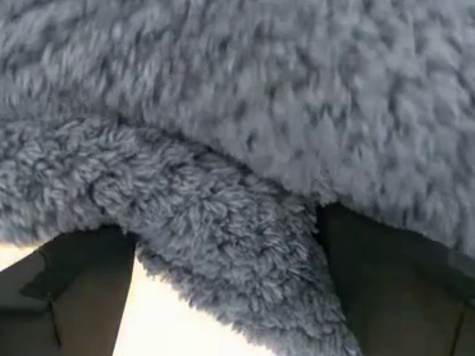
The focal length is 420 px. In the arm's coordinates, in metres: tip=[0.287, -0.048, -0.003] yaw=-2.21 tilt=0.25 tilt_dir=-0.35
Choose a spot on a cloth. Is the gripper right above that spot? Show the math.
Cloth: at (176, 74)
Where the gripper would land: (235, 215)
Gap right in the picture ≈ -0.014 m
Gap up in the picture ≈ 0.036 m
Picture right, in the arm's axes = (cos(yaw), sin(yaw)) = (cos(-2.21), sin(-2.21)) = (-0.597, -0.803)
Picture up, in the arm's axes = (-sin(yaw), cos(yaw)) = (0.803, -0.597)
Move = gap right × picture right + gap up × picture up = -0.014 × (-0.597, -0.803) + 0.036 × (0.803, -0.597) = (0.037, -0.010) m
Goal = tip + move = (0.287, -0.048) + (0.037, -0.010) = (0.324, -0.058) m
Distance to move = √(0.037² + (-0.010)²) = 0.038 m
Lined up (within 0.02 m)? 0.038 ≥ 0.02, so no
